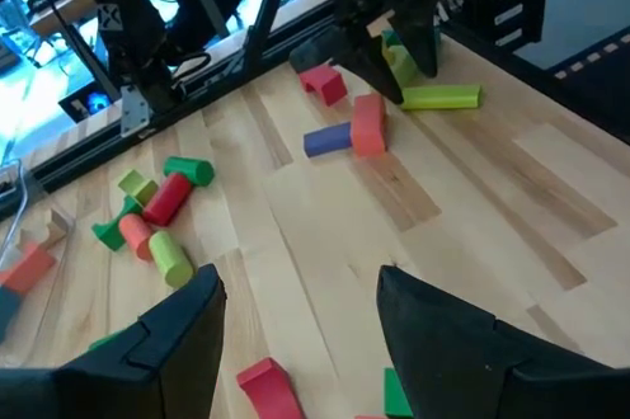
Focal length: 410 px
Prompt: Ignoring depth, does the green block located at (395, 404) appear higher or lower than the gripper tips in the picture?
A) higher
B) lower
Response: B

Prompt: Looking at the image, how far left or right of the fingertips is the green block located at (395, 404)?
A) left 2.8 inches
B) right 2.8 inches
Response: B

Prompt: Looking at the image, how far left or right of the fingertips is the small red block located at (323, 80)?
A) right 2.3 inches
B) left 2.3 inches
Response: A

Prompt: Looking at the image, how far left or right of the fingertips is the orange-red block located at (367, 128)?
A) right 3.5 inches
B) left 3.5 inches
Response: A

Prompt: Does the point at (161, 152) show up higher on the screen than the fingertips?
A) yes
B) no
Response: A

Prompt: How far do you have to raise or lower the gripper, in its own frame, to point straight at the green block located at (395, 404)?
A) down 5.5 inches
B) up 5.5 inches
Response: A

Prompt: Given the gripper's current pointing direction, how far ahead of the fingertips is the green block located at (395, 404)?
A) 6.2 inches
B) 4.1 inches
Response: B

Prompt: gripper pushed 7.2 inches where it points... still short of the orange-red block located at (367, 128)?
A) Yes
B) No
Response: A

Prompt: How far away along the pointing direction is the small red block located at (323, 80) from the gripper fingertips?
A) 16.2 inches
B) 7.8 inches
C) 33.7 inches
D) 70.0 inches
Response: A

